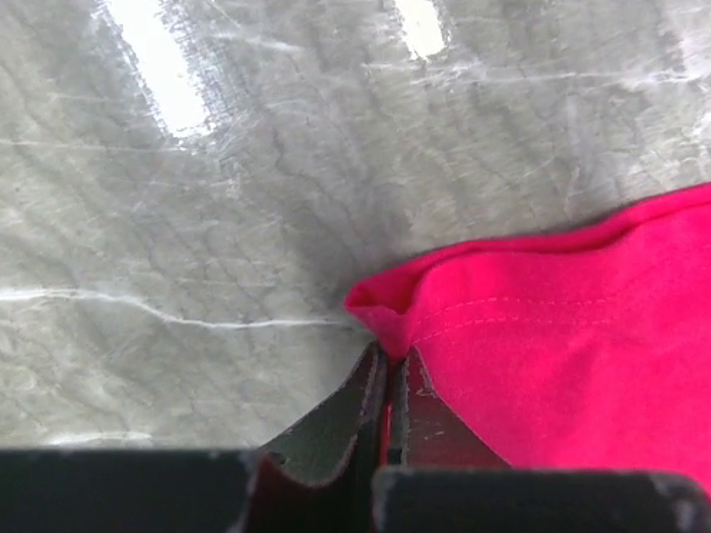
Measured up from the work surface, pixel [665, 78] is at 0.0cm.
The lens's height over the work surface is 13.5cm.
